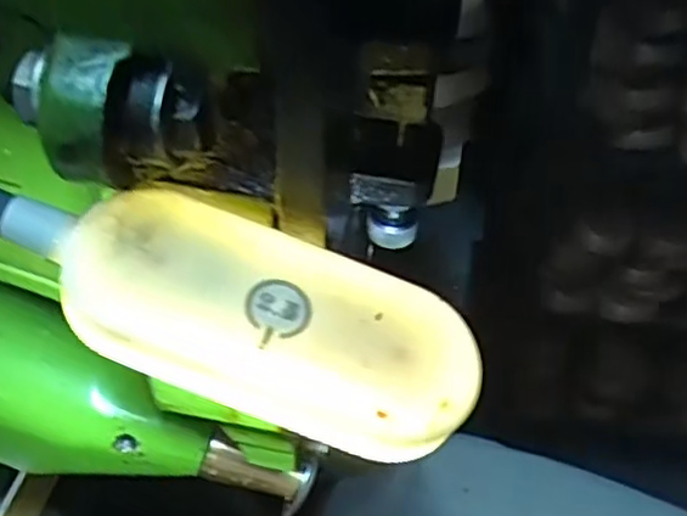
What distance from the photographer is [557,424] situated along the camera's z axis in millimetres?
1128

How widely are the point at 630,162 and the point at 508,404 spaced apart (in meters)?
0.401

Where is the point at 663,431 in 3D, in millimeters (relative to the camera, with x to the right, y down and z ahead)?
(456, 247, 1105)

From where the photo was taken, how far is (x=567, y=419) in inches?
44.16

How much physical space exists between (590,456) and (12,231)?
111.7 centimetres

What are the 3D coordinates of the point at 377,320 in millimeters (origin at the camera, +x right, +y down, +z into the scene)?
(7, 12, 150)

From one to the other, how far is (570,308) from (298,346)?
0.913 m

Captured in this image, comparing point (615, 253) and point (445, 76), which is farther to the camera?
point (615, 253)

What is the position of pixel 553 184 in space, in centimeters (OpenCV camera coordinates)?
(24.4, -8.5, 89.9)

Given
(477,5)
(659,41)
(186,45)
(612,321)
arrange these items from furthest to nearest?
(612,321) > (659,41) > (477,5) > (186,45)

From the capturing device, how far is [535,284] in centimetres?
98.1

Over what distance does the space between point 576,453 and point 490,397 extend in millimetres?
164

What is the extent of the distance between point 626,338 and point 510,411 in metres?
0.201

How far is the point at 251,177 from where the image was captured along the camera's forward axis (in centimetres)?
15.7

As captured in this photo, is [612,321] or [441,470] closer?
[441,470]

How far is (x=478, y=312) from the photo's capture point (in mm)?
1025

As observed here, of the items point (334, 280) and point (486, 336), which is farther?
point (486, 336)

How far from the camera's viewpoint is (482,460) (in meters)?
0.650

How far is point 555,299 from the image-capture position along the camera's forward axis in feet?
3.285

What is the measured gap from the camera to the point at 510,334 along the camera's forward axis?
1.035 meters

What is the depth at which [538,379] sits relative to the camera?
1086 mm

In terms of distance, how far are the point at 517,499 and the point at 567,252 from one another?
402mm

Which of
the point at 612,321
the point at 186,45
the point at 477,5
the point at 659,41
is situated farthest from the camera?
the point at 612,321
